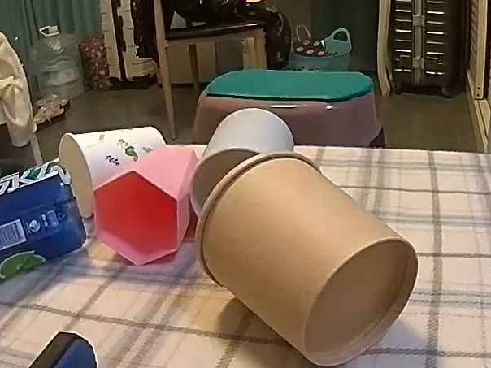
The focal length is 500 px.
For the brown paper cup near <286, 240> to get to the pink hexagonal cup near <141, 204>, it must be dragged across the image to the left.
If the robot picked up the white cup near <92, 157>, it would carry it to the brown paper cup near <286, 240> by moving it to the right in the frame.
Camera depth of the white cup near <92, 157> relative to the brown paper cup near <286, 240>: farther.
Along the image's vertical axis, the brown paper cup near <286, 240> is displaced from the white cup near <92, 157> in this direction: down.
